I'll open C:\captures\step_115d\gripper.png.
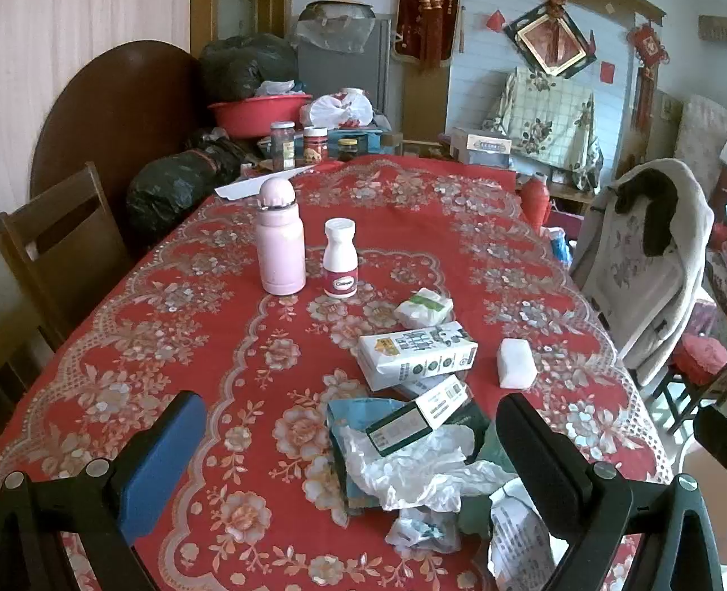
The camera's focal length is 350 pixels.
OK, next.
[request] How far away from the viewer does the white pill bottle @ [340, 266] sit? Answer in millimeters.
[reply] Roughly 469 mm from the viewpoint.
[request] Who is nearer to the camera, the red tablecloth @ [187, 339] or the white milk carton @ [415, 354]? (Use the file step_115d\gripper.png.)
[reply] The white milk carton, it seems.
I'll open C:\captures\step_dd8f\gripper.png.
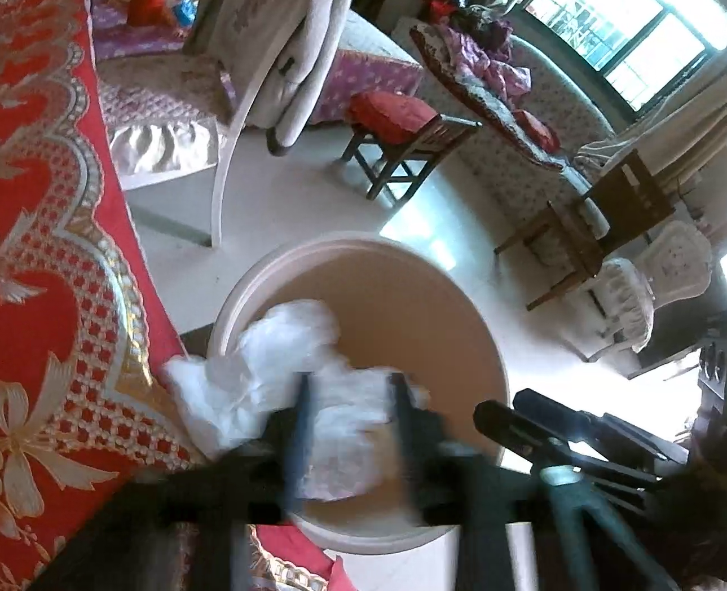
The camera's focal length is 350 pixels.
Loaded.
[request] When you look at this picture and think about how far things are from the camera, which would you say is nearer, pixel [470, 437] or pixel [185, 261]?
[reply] That would be pixel [470, 437].
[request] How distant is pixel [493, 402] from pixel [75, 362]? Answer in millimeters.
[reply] The distance is about 211 mm.
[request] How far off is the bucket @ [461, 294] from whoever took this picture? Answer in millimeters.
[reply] It's roughly 331 mm from the lens.
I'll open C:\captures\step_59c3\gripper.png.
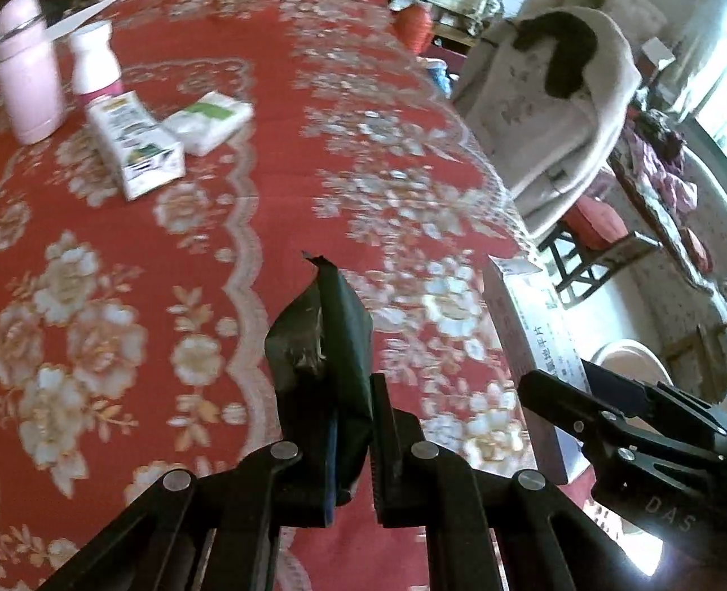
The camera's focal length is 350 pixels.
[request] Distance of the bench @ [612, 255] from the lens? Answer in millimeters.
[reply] Around 1169 mm.
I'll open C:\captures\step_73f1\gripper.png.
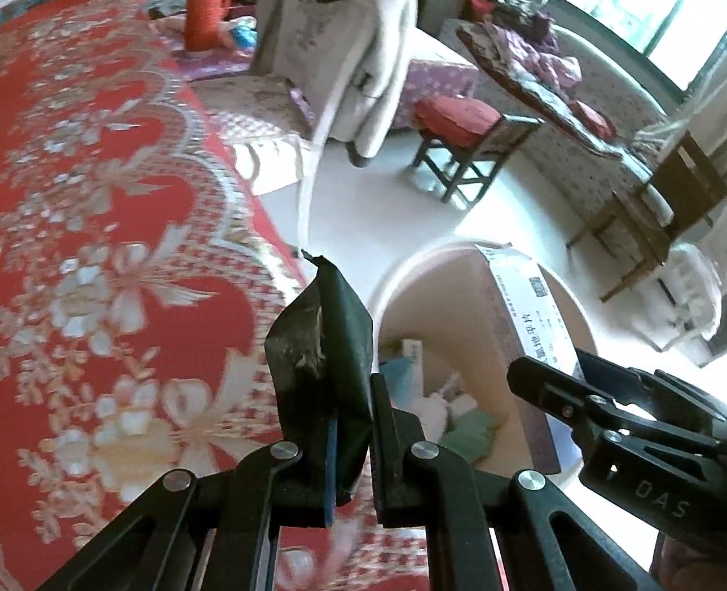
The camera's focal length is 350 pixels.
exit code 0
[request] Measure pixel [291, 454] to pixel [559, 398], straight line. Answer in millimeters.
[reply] Estimated: 105 mm.
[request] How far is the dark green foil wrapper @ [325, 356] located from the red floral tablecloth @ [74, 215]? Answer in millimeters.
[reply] Somewhere around 232 mm.
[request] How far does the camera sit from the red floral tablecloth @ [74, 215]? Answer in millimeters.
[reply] The depth is 186 mm.
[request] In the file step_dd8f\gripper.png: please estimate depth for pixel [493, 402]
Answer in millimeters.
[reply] That's 164 mm.
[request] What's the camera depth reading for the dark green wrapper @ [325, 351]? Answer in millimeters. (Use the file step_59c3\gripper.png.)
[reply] I'd say 99 mm.
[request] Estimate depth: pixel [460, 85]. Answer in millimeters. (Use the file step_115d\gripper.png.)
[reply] The depth is 2331 mm.
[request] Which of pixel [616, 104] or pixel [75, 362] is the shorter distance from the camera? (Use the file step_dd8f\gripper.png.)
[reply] The nearer one is pixel [75, 362].
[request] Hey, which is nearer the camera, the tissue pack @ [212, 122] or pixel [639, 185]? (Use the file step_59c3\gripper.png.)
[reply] It looks like the tissue pack @ [212, 122] is nearer.
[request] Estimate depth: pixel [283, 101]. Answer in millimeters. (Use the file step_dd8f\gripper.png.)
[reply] Roughly 619 mm.
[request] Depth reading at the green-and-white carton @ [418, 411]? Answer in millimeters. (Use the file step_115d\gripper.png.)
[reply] I'd say 228 mm.
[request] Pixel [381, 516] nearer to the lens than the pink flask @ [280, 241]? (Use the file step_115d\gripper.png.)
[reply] Yes.
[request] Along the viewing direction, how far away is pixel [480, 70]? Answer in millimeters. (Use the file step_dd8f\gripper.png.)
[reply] About 1885 mm from the camera.
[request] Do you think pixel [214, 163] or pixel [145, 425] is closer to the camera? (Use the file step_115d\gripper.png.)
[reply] It looks like pixel [145, 425] is nearer.
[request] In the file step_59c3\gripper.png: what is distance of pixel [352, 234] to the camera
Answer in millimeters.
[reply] About 249 mm from the camera.
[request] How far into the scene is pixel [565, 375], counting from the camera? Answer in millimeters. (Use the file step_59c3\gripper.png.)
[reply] Roughly 150 mm from the viewpoint.
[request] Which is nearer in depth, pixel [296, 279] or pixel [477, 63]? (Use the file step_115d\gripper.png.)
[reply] It's pixel [296, 279].
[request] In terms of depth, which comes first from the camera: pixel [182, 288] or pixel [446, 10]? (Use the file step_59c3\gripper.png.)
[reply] That's pixel [182, 288].
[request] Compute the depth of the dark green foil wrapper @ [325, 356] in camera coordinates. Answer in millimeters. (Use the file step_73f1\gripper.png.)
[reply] Maybe 101 mm.
